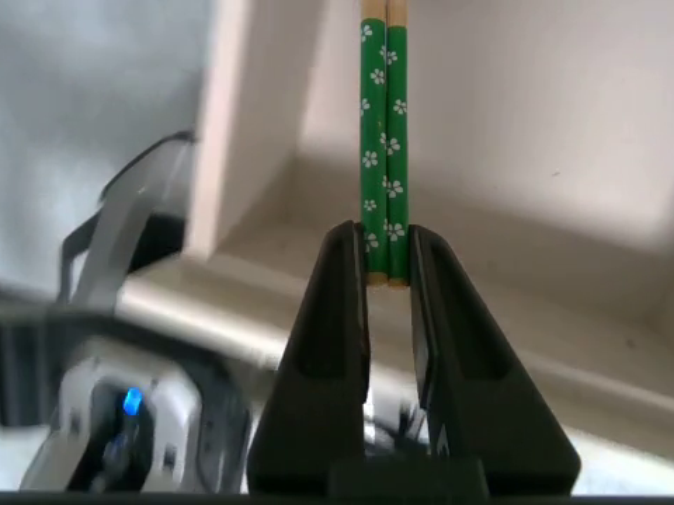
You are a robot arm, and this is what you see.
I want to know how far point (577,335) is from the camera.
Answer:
323 millimetres
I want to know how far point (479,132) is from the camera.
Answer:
368 millimetres
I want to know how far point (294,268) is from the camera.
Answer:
337 millimetres
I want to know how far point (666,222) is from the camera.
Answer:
345 millimetres
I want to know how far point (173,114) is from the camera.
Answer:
789 millimetres
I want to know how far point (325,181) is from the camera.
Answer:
410 millimetres
